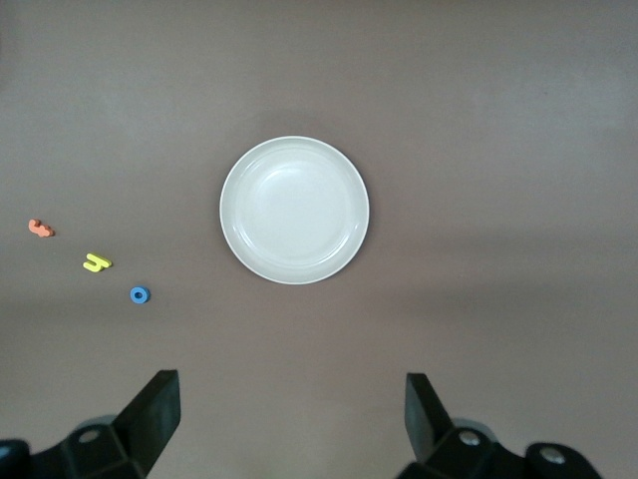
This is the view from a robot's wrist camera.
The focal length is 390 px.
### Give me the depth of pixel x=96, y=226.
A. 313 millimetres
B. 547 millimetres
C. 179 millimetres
B. 547 millimetres

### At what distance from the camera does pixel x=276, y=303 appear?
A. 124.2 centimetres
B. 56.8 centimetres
B. 56.8 centimetres

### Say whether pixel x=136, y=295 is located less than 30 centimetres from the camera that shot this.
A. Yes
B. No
B. No

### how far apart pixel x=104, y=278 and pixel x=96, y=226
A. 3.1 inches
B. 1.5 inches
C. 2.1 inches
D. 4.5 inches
A. 3.1 inches

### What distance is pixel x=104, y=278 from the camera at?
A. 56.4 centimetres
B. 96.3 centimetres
A. 56.4 centimetres

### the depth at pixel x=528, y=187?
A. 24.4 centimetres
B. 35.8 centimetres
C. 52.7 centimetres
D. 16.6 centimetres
C. 52.7 centimetres

